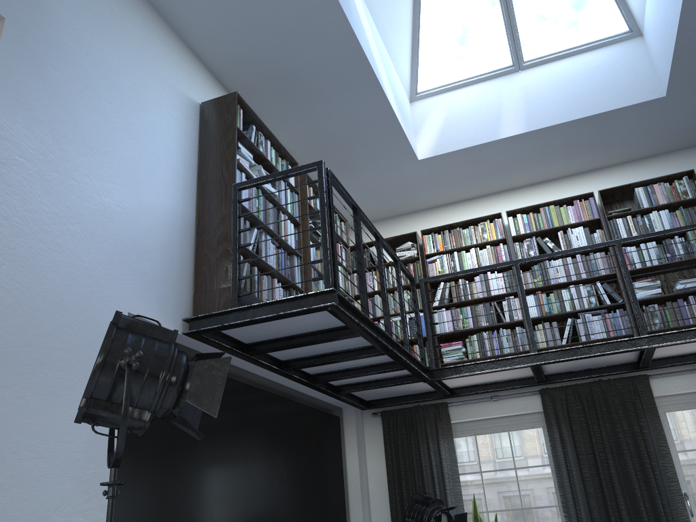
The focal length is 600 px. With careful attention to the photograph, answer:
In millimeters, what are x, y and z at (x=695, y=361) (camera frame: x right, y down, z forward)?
(3018, 1086, 5228)

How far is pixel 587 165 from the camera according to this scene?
6202mm

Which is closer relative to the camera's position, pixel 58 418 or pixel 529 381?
pixel 58 418

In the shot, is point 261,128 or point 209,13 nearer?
point 209,13

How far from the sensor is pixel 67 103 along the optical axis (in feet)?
9.75

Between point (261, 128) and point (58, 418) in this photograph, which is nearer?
point (58, 418)

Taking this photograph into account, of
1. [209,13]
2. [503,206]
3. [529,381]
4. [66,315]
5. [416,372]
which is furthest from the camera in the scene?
[503,206]

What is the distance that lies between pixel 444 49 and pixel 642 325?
10.1 feet

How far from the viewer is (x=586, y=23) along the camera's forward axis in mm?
5567

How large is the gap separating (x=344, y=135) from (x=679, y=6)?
2.75m

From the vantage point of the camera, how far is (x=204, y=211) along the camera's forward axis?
387 centimetres

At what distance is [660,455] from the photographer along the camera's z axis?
16.4 ft

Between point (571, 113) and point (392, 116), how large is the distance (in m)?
1.68

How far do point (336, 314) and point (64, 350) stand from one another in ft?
4.52

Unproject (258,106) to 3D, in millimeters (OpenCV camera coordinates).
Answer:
(-736, -1074, 4957)

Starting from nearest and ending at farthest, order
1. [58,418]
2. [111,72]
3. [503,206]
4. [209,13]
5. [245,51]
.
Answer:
[58,418], [111,72], [209,13], [245,51], [503,206]

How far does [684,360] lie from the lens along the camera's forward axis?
5282 millimetres

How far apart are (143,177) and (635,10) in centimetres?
451

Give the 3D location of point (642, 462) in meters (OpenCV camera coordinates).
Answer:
(2.46, 1.89, 5.03)

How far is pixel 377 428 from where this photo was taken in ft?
19.8

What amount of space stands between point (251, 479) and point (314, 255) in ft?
5.88

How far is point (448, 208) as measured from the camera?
22.1 ft

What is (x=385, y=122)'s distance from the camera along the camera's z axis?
208 inches
